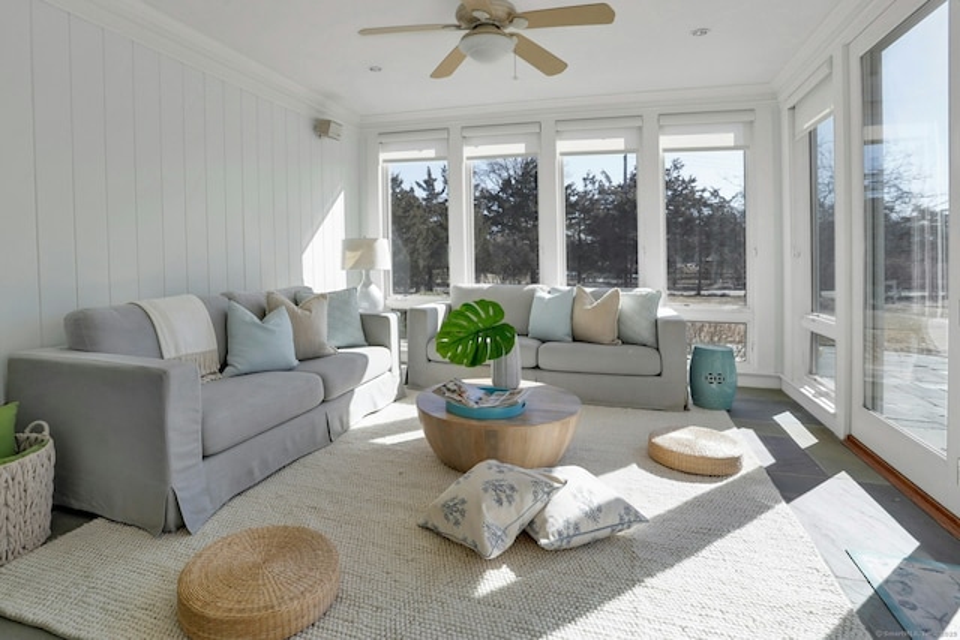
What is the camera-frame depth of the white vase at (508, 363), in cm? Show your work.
Edges: (515, 341), (518, 388)
Physical size across the line of sight: about 24.6 cm
Size in pixels = sqrt((518 - 515)^2 + (388 - 341)^2) = 47 px
Focal length: about 540 px
Depth = focal length * physical size / size in pixels = 540 * 24.6 / 47 = 282.6 cm
